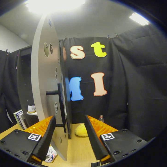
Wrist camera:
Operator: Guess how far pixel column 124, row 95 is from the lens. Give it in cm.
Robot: 83.9
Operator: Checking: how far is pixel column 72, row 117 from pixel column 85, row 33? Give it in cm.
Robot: 186.3
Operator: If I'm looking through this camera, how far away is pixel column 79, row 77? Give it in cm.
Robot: 82.8
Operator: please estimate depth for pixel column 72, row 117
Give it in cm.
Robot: 80.5
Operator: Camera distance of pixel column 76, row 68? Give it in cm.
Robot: 83.8
